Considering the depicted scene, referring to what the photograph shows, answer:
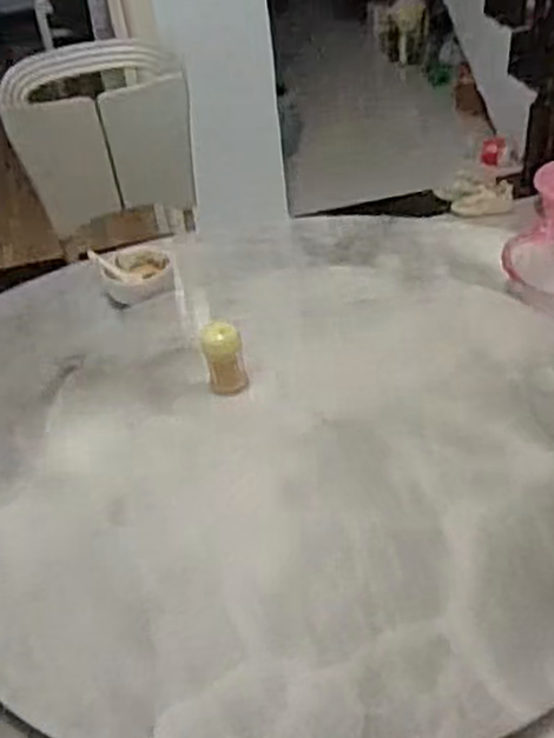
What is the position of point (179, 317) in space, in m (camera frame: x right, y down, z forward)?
(-0.128, -0.065, 1.060)

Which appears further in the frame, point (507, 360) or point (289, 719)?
point (507, 360)

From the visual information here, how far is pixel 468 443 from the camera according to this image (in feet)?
2.629

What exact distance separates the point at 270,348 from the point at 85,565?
0.363 meters

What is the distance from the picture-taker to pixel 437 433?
81.9 cm

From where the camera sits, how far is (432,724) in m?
0.558

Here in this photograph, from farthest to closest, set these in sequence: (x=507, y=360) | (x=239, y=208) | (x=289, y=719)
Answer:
(x=239, y=208) > (x=507, y=360) > (x=289, y=719)

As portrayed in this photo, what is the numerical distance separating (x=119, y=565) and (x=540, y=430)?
449mm

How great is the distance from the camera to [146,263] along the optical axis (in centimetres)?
120.1

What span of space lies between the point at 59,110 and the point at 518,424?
1.438m

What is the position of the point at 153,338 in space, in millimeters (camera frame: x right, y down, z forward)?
(-158, -36, 1030)

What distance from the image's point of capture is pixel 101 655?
2.094 feet

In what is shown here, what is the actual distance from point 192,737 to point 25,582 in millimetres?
235

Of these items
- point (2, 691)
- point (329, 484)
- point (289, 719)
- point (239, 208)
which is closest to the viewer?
point (289, 719)

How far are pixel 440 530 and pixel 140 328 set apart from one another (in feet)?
1.694

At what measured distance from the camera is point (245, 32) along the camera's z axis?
2.359m

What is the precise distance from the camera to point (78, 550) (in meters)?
0.734

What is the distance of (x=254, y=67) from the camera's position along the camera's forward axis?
239.8 centimetres

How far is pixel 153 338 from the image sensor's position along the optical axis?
1030 millimetres

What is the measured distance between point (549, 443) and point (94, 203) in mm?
1452

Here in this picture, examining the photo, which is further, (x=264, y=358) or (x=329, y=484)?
(x=264, y=358)

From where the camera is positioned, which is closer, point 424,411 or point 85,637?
point 85,637

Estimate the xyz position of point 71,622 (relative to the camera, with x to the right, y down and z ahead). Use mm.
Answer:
(-182, 224, 671)
